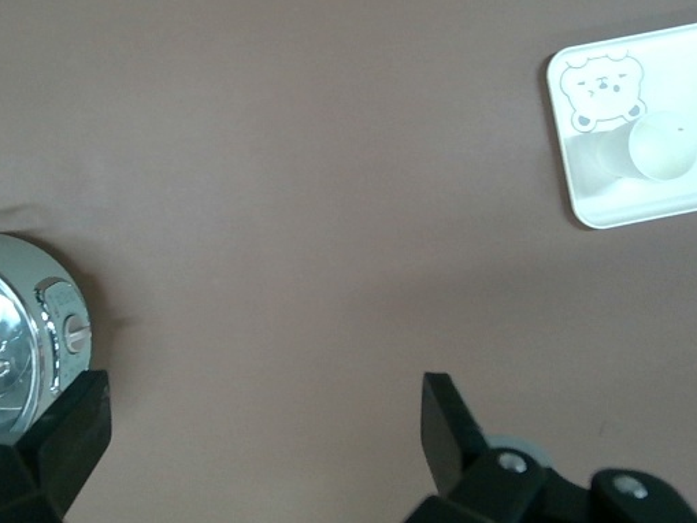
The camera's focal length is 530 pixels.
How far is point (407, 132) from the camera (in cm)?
64.3
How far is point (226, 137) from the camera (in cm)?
64.4
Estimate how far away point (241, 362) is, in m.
0.640
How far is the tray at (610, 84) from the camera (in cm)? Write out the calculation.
Physical size ~ 22.1 cm
Edges: (636, 36), (670, 215)
Apparent size = sqrt((670 - 636)**2 + (215 - 36)**2) = 182 px
Depth = focal length * physical size / apparent size = 530 * 22.1 / 182 = 64.4 cm
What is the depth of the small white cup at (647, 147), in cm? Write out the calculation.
Physical size ~ 7.0 cm
Edges: (647, 114), (647, 178)
Apparent size = 178 - 114 = 64 px
Depth = focal length * physical size / apparent size = 530 * 7.0 / 64 = 58.0 cm
